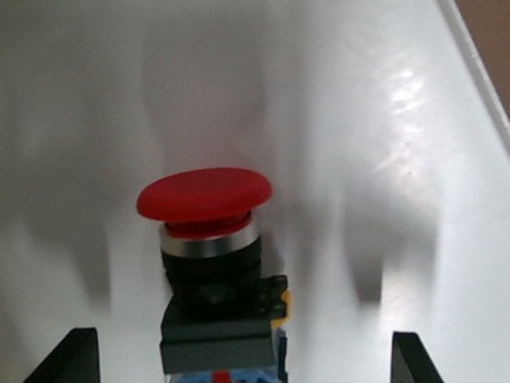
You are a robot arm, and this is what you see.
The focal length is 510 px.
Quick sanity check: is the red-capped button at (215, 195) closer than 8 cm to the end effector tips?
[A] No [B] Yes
[B] Yes
